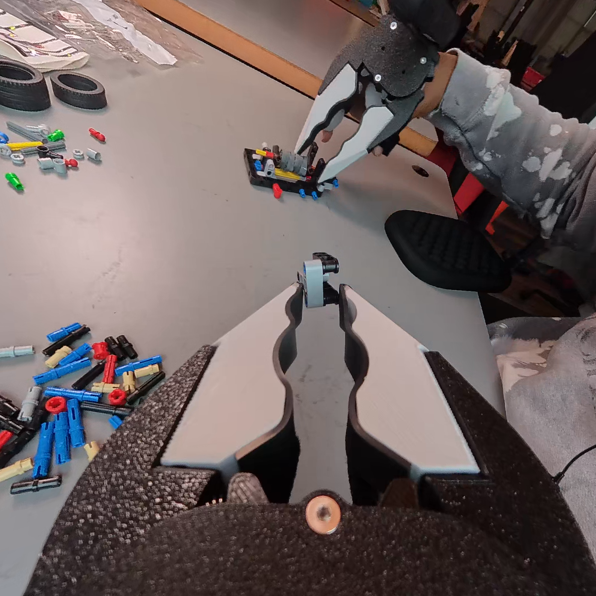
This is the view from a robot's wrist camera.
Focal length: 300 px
How far off is the spot at (569, 196) from whoever took this picture? Use a full sentence. Measured from the camera, the spot at (569, 196) is 35.4 centimeters away.
the spot at (533, 152) vs the spot at (457, 40), which is further away
Use a full sentence. Out of the spot at (533, 152) and the spot at (457, 40), the one further from the camera is the spot at (457, 40).
Estimate the depth separation of the spot at (86, 61) relative to the spot at (133, 320). Use a full sentence. Subtracting the depth of the spot at (133, 320) from that of the spot at (86, 61) gives 18.2 centimeters.
Estimate the distance between the camera and the spot at (113, 473). Tell me briefly. The spot at (113, 473) sits 6.2 centimeters from the camera.
Compute the norm of the vector from the spot at (457, 40) to the spot at (133, 320). Use a full sentence. The distance separating the spot at (457, 40) and the spot at (133, 320) is roughly 506.6 centimeters.
